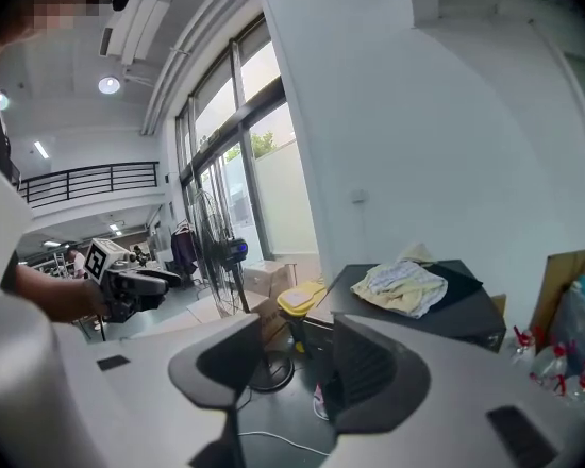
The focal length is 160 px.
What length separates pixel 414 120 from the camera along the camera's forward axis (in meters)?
0.690

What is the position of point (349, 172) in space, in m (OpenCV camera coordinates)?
(0.383, -0.417, 1.015)

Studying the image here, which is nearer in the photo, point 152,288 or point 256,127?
point 152,288

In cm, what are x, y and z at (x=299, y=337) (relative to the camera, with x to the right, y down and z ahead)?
(5.4, 87.8, 121.3)

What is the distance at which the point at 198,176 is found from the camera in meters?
2.956

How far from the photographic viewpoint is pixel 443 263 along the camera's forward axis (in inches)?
22.15

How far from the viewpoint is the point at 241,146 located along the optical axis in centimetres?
196.2

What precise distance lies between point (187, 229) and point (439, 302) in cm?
371.2

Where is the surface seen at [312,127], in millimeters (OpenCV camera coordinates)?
(145, -814, 1089)

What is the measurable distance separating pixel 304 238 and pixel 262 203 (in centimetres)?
75.2

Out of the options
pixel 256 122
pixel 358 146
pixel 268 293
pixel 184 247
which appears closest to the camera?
pixel 358 146

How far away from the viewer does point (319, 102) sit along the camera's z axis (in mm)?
999

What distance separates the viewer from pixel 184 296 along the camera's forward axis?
2.991 metres

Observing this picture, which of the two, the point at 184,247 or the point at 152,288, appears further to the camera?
the point at 184,247

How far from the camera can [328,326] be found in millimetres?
443

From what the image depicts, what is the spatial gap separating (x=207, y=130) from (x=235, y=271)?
2.935 m

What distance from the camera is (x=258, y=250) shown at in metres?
2.261

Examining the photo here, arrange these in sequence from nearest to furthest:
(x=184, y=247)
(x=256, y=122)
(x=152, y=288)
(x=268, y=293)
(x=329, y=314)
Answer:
(x=152, y=288) < (x=329, y=314) < (x=268, y=293) < (x=256, y=122) < (x=184, y=247)

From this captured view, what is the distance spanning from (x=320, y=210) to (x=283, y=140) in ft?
3.367

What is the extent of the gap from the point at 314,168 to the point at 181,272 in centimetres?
404.6

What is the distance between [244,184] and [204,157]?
47.94 inches

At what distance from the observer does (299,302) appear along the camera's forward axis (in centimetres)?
111.5

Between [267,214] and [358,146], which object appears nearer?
[358,146]
